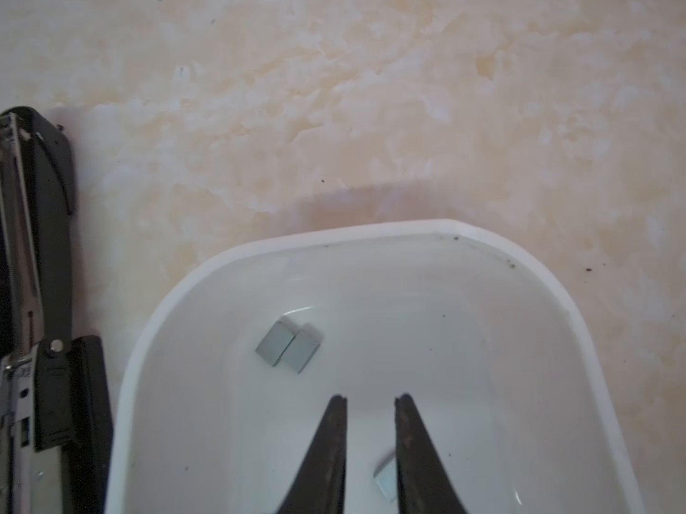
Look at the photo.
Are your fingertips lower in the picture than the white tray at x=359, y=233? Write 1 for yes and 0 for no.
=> 1
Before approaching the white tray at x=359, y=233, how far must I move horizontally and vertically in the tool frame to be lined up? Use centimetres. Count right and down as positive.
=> -0.2, -3.2
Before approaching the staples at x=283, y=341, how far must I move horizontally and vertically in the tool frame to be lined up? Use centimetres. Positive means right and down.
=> -4.3, 3.6
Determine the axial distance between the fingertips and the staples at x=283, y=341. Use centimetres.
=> 6.4
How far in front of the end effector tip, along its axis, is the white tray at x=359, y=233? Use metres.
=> 0.048
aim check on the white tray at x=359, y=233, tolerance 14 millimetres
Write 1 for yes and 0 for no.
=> 0
